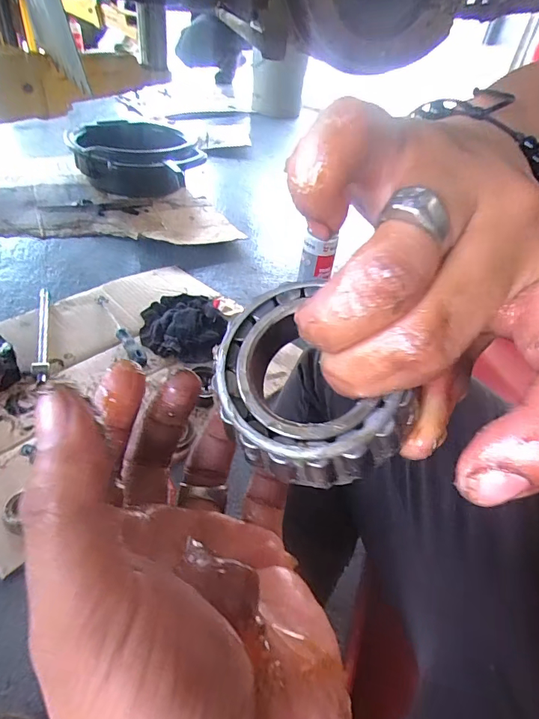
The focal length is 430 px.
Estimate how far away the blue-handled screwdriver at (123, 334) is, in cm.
81.5
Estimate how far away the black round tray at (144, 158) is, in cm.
132.0
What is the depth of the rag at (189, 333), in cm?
84.6
